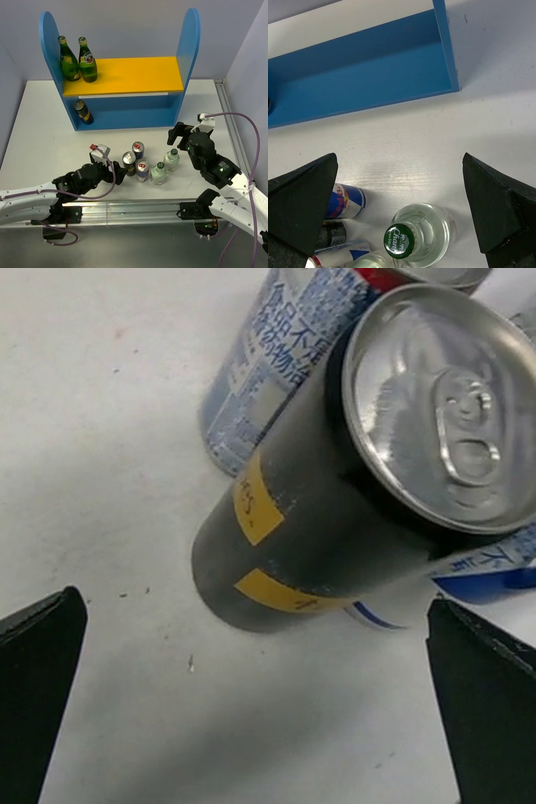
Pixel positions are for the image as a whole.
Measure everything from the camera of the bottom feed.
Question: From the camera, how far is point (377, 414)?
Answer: 11.6 centimeters.

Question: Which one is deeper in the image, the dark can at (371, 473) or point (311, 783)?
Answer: Point (311, 783).

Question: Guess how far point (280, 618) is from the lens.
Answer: 20.7 centimeters.

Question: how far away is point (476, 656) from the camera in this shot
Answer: 11.2 centimeters.

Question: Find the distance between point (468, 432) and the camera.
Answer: 11.9 centimeters.

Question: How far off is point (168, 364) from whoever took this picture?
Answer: 26.8 centimeters.

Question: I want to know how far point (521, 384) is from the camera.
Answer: 12.8 centimeters.

